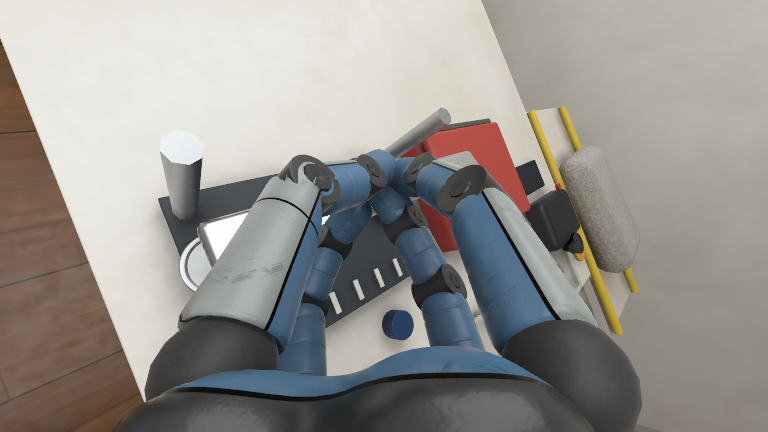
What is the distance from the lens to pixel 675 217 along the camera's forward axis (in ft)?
4.140

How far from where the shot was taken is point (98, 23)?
32.2 centimetres

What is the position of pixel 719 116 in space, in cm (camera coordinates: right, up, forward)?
(132.7, 39.4, 108.5)

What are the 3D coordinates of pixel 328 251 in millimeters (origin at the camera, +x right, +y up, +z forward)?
(-27, -17, 135)

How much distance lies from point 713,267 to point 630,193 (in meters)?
0.441

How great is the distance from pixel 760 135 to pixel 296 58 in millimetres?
1657

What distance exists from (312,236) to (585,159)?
1.160m

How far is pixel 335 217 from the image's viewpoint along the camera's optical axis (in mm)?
138

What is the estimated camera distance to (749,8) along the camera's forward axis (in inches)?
38.09

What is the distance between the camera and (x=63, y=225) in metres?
0.804

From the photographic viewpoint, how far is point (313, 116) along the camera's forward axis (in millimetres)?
459

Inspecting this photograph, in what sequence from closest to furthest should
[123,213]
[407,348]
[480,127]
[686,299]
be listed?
[123,213]
[407,348]
[480,127]
[686,299]

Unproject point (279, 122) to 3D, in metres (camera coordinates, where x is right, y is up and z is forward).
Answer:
(-0.161, 0.144, 0.422)

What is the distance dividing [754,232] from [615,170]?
1.704ft

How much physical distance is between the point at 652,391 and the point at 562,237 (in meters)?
1.585

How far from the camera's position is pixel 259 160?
39.2 centimetres

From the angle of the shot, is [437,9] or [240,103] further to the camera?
[437,9]

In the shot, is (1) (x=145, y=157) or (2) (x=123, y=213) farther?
(1) (x=145, y=157)

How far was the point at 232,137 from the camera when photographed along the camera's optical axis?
1.241 ft

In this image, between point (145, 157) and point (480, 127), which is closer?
point (145, 157)

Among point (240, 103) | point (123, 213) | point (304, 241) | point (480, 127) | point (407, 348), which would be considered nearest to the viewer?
point (304, 241)

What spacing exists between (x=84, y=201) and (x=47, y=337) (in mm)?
830

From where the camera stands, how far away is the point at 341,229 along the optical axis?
5.38 inches
